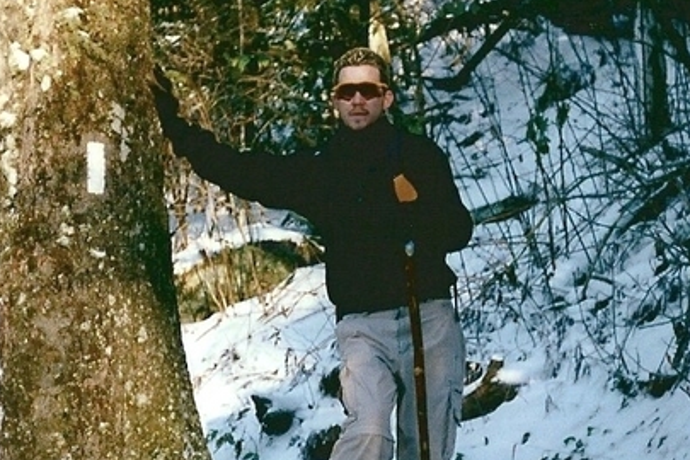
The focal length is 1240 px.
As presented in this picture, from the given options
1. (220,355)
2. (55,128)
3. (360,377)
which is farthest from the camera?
(220,355)

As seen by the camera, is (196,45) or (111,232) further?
(196,45)

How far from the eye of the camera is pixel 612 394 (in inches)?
247

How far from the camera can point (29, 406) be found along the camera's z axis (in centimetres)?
384

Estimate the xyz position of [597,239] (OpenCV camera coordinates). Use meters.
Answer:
(1.49, 0.06, 7.34)

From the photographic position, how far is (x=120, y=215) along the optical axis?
389 centimetres

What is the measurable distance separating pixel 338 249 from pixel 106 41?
1.27 metres

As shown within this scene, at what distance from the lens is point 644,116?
6.87 meters

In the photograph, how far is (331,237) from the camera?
15.5 feet

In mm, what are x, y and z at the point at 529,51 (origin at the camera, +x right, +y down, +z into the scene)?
(1596, -1538, 10850)

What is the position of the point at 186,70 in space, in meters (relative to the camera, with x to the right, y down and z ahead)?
(-1.24, -1.24, 9.77)

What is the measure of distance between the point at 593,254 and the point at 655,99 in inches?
40.0

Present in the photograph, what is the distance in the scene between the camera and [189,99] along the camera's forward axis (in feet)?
31.5

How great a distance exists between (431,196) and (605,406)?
2.06m

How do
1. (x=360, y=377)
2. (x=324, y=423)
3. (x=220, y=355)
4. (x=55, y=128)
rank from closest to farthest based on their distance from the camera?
(x=55, y=128), (x=360, y=377), (x=324, y=423), (x=220, y=355)

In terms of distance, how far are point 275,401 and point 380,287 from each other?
335 centimetres

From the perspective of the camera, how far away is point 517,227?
8.32m

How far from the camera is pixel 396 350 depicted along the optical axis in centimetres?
466

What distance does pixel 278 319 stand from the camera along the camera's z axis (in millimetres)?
9117

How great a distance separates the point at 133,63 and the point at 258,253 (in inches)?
238

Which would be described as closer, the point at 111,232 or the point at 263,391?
the point at 111,232

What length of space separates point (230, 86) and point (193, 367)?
7.06ft

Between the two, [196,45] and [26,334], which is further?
[196,45]
